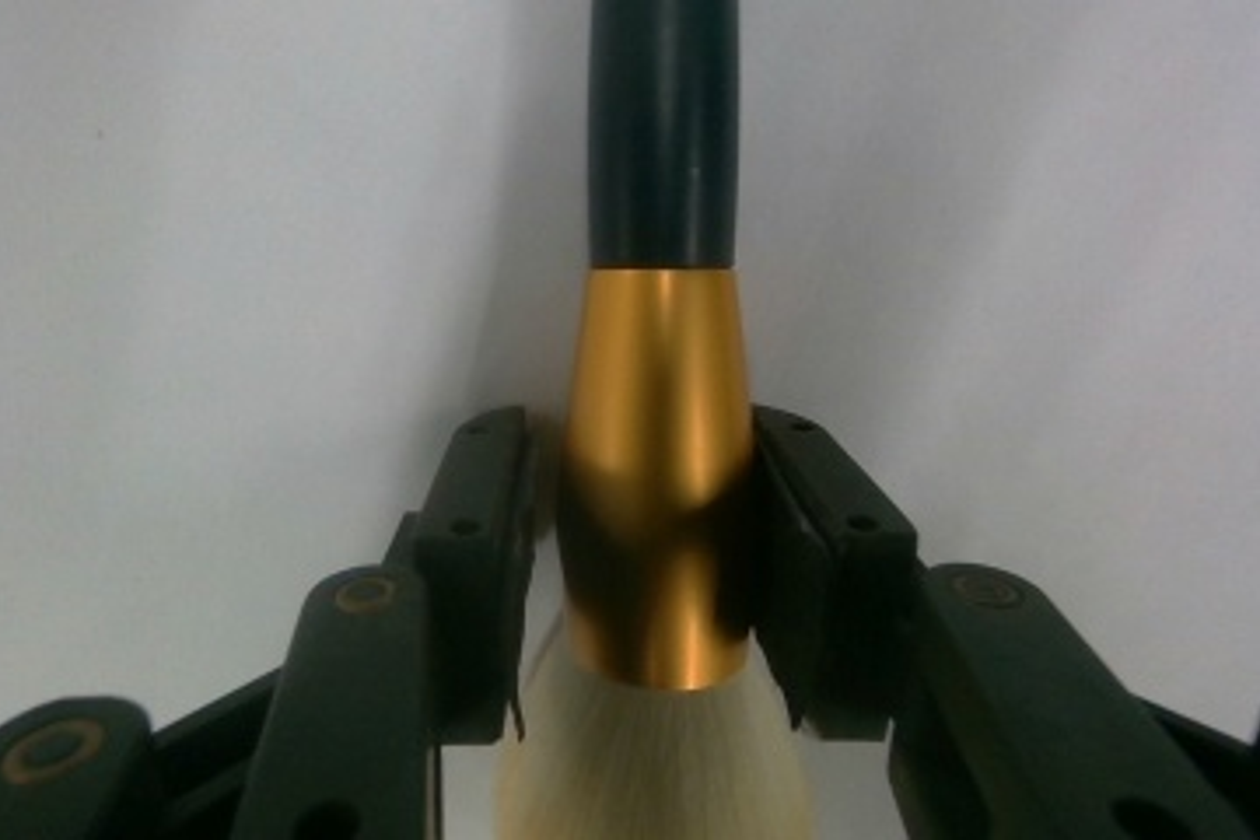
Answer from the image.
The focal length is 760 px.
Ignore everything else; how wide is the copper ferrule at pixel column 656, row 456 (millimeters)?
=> 19 mm
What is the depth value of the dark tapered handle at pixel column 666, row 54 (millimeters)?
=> 71 mm
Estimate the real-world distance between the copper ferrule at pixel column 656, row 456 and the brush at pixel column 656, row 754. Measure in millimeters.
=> 30 mm
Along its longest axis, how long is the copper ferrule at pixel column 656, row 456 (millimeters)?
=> 41 mm
